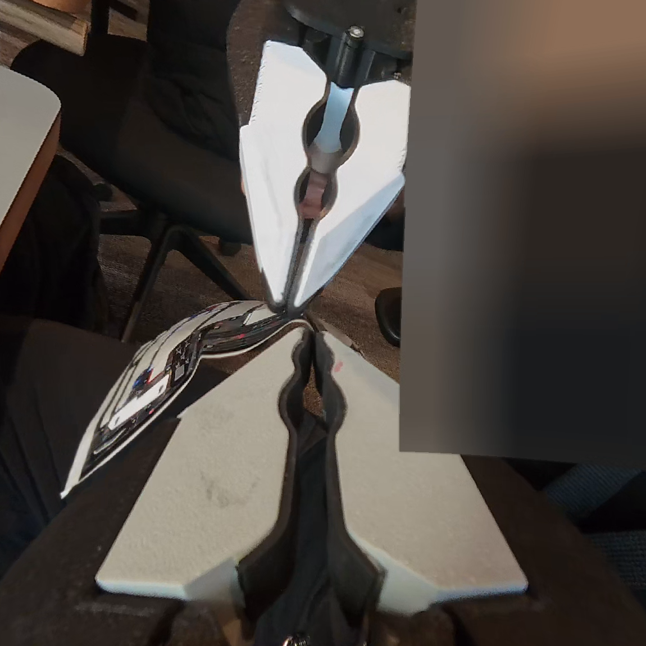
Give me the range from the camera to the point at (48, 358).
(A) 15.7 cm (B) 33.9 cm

B

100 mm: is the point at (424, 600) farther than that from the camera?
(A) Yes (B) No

B

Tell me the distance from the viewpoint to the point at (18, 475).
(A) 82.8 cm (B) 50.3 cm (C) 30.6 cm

C

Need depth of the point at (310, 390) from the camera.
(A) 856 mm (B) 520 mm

A

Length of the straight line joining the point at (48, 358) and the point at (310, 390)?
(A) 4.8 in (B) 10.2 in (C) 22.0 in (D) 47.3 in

C

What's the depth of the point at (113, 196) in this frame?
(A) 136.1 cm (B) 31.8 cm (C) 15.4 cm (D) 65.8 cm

A

